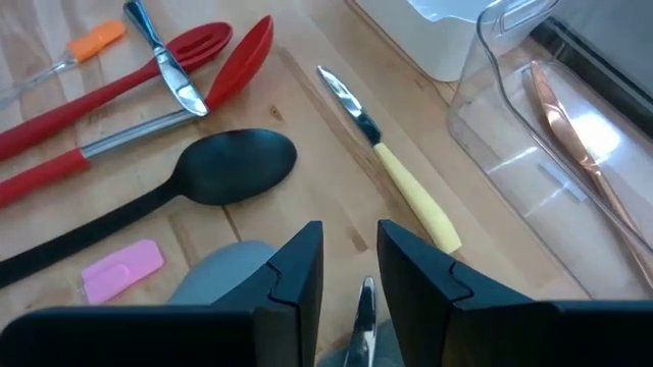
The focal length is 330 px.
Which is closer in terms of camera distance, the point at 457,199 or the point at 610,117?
the point at 457,199

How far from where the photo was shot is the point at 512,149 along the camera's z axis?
0.30 metres

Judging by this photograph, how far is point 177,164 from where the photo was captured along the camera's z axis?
27.4 cm

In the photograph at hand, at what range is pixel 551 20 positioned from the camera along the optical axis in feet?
1.09

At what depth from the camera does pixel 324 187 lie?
287 millimetres

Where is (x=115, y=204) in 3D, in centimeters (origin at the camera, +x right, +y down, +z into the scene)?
(-18.1, 1.9, 28.5)

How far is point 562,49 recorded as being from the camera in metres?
0.33

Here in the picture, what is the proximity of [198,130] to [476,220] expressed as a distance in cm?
26.0

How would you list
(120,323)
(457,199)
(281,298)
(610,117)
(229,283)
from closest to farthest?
(120,323) < (281,298) < (229,283) < (457,199) < (610,117)

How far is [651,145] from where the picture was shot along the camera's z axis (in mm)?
294

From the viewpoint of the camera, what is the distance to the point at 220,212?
28.0cm

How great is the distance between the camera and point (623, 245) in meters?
0.26

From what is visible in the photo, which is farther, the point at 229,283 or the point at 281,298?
the point at 229,283

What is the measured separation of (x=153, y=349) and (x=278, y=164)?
25.4 centimetres

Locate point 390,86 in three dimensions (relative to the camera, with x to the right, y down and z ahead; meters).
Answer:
(0.065, -0.095, 0.327)

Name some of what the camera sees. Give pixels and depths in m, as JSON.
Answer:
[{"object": "thin knife", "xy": [364, 305], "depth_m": 0.244}]

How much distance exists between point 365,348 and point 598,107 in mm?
307

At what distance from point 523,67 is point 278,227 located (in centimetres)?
28.9
